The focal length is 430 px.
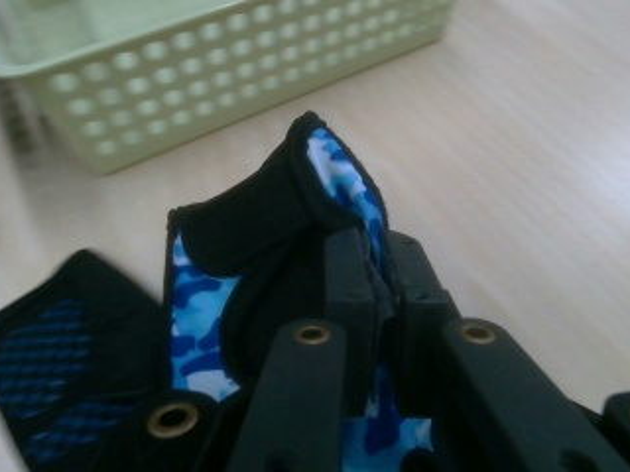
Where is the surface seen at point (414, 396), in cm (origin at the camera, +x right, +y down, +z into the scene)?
(1.8, 2.9, 7.6)

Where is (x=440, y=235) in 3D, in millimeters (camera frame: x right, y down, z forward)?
(71, -1, 240)

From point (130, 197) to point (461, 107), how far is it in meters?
0.221

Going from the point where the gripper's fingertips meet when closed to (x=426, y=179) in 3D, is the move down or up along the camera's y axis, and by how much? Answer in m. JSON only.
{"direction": "up", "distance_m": 0.041}

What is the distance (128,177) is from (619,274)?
0.286 meters

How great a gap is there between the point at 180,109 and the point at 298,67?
3.08 inches

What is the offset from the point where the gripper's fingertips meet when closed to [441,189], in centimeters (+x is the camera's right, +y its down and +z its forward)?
(6.4, -3.4, 14.3)

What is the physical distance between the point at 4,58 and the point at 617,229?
325mm

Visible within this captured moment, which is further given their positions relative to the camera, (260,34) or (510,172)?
(510,172)

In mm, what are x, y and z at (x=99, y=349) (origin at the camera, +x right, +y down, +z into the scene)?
(-99, 52, 199)

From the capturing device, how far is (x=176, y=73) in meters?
0.230

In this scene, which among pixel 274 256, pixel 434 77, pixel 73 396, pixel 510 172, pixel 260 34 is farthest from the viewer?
pixel 434 77

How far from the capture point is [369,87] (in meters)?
0.299

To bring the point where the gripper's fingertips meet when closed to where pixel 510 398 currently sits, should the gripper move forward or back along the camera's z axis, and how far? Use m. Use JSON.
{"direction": "back", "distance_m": 0.058}

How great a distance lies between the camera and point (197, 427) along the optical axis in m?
0.055

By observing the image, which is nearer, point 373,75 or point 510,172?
point 510,172

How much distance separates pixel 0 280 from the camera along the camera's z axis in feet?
0.757

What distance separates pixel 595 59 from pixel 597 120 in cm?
6.5

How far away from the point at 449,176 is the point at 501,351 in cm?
21.0

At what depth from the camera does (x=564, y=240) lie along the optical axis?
0.236 meters

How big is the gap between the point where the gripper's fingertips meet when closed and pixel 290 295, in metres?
0.021

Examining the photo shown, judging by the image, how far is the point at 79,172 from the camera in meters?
0.266

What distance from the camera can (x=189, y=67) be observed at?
0.760ft

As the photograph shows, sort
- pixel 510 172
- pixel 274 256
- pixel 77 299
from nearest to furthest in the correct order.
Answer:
pixel 274 256
pixel 77 299
pixel 510 172

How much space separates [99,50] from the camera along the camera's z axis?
19.8 centimetres

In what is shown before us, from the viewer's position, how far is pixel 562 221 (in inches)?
9.54

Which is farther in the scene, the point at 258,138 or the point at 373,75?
the point at 373,75
